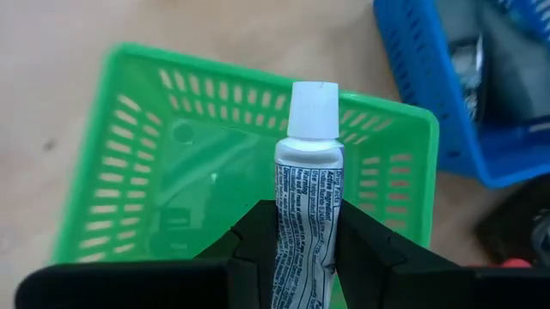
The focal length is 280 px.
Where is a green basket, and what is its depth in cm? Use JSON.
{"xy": [187, 127], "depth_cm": 16.7}
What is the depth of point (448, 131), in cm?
14.7
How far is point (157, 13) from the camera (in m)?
0.178
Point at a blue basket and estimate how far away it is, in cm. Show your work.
Position in the image: (499, 154)
Edge pixels: (377, 21), (526, 179)
Size in pixels = sqrt((526 - 377)^2 + (179 - 21)^2) = 217 px
Real size ≈ 13.3 cm
Distance from the camera = focal length * real size / size in pixels = 280 * 13.3 / 217 = 17.2 cm
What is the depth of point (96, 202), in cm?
11.7
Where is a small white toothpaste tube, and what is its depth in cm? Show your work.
Position in the image: (310, 150)
Edge pixels: (276, 194), (341, 196)
Size in pixels = sqrt((341 - 276)^2 + (196 - 194)^2) = 65 px
Real size ≈ 2.0 cm
Distance from the camera = focal length * real size / size in pixels = 280 * 2.0 / 65 = 8.6 cm
